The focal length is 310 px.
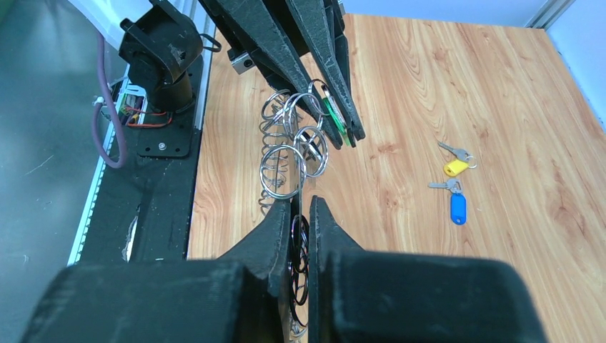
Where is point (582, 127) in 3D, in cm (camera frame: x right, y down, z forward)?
(51.3, -7.7, 55.1)

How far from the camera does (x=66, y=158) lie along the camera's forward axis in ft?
1.34

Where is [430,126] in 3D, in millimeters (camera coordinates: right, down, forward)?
(218, -72, 511)

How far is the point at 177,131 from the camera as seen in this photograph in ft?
1.45

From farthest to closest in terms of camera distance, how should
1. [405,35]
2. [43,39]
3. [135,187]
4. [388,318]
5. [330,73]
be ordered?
[405,35], [43,39], [135,187], [330,73], [388,318]

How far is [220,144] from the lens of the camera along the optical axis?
450mm

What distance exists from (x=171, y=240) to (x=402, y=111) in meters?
0.41

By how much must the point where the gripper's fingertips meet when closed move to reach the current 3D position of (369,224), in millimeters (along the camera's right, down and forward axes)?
(101, 56, 270)

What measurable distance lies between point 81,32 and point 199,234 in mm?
417

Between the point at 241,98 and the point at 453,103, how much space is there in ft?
1.21

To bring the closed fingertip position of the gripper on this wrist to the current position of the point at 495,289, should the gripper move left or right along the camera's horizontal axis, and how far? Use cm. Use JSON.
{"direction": "right", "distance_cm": 2.6}

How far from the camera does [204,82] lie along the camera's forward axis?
1.641 feet

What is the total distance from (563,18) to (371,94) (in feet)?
1.69

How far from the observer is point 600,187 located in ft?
1.62

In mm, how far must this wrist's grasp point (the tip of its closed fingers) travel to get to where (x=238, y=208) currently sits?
273

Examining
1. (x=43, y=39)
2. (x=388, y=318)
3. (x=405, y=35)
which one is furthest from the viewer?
(x=405, y=35)

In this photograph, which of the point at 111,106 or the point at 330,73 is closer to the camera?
the point at 330,73

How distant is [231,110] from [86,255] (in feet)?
0.89

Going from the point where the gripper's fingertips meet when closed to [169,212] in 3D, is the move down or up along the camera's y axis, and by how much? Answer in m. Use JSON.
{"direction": "down", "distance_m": 0.037}

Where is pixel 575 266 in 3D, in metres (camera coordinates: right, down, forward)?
(0.386, 0.135, 0.425)

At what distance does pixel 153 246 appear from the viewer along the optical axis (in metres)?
0.37

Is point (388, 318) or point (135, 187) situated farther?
point (135, 187)

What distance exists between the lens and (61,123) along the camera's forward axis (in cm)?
43.2

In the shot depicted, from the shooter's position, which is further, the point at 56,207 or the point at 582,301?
the point at 582,301

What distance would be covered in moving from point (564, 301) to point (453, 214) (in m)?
0.17

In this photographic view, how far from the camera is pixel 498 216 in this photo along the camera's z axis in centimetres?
44.8

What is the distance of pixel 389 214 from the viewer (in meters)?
0.43
